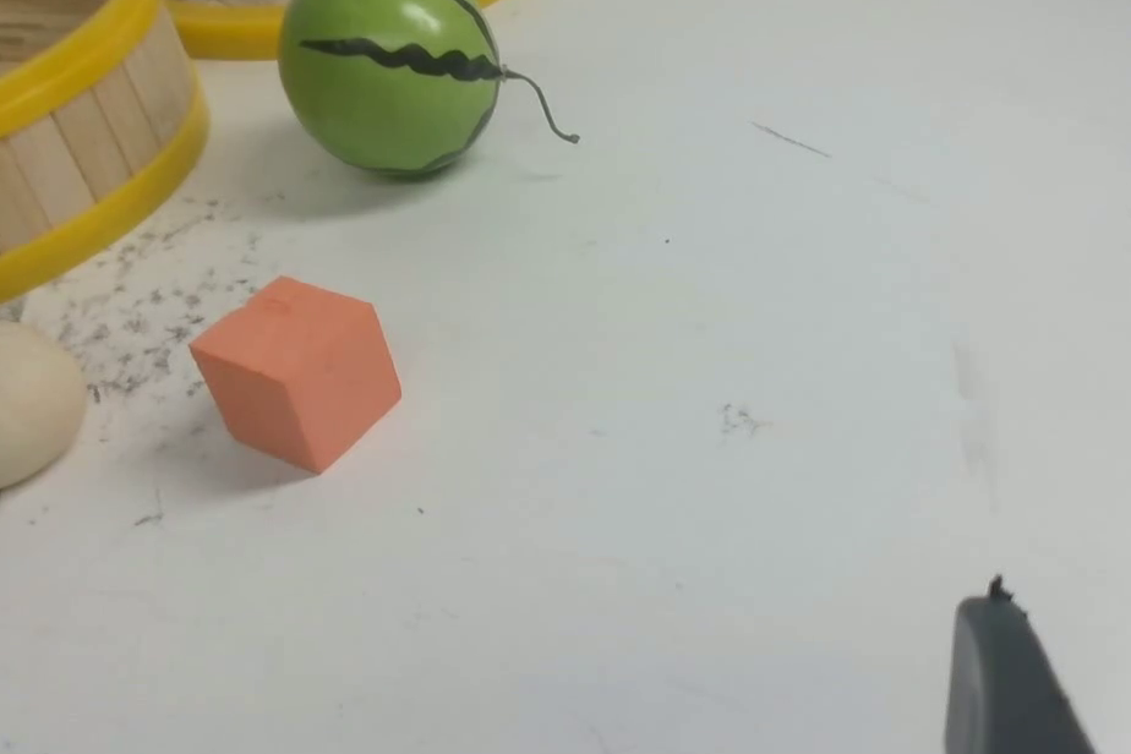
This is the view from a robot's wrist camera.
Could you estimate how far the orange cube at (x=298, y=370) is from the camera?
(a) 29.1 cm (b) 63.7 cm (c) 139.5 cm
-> (a) 29.1 cm
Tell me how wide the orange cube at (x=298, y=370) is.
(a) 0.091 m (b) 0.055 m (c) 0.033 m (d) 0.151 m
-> (b) 0.055 m
